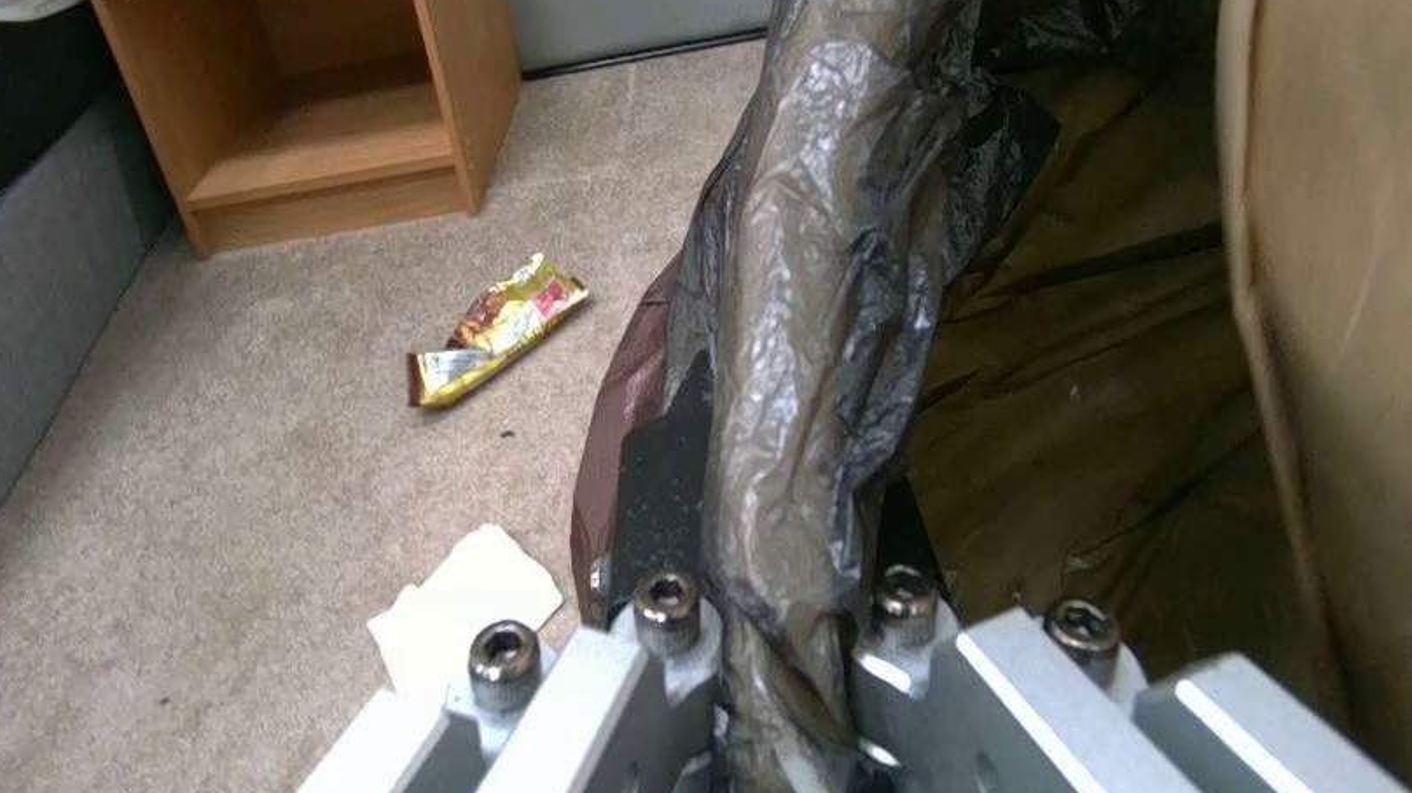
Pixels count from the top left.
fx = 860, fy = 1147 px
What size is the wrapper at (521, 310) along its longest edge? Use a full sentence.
The real-world length of the wrapper at (521, 310) comes to approximately 18.9 cm.

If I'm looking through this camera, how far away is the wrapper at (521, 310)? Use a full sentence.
The distance between the lens and the wrapper at (521, 310) is 85.6 cm.

